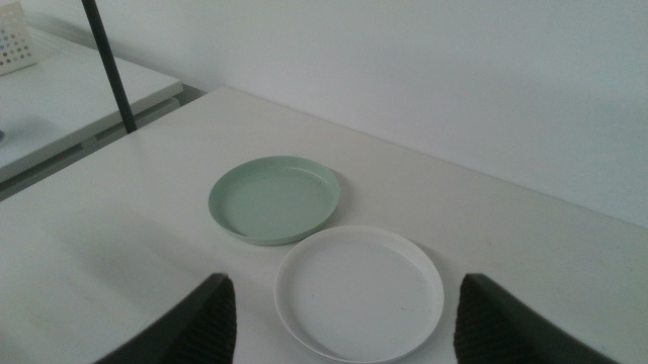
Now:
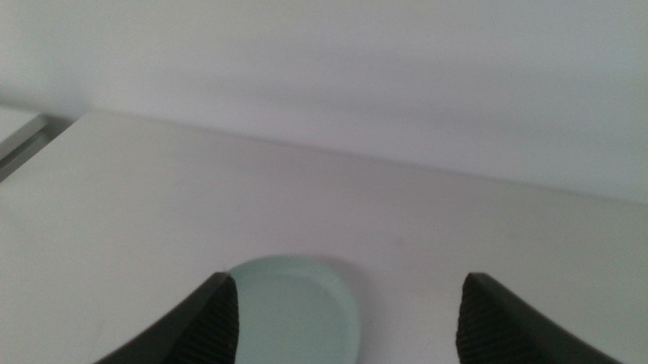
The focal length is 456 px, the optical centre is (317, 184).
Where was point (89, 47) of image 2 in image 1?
[240, 26]
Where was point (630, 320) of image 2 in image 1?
out of view
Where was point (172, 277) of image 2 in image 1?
[275, 229]
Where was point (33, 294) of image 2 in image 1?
[157, 219]
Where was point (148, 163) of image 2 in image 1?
[266, 135]
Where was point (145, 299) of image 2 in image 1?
[249, 242]
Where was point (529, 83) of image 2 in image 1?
out of view
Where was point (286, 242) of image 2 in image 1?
[380, 222]
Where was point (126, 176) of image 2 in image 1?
[246, 142]
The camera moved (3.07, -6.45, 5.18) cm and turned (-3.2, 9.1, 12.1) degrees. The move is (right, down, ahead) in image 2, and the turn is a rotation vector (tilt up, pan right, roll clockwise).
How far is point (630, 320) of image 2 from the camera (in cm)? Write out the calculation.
Match in image 1: out of view, so can't triangulate
Depth by eye ~ 44.6 cm
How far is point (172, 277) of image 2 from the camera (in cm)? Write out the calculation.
Match in image 1: (275, 229)
Lens distortion: small
Corrected for the turn = (275, 229) rotated by (3.2, -9.1, -12.1) degrees = (209, 220)
Shift in y = 220 - 277 = -57 px
Pixels from centre = 220 - 184 = 36 px
Depth = (focal length * move down - pixels from centre * move ahead) / shift = (456 * (-6.45) - 36 * 5.18) / (-57) = (-2941.2 - 186.48) / (-57) = -3127.68 / (-57) = 54.9 cm
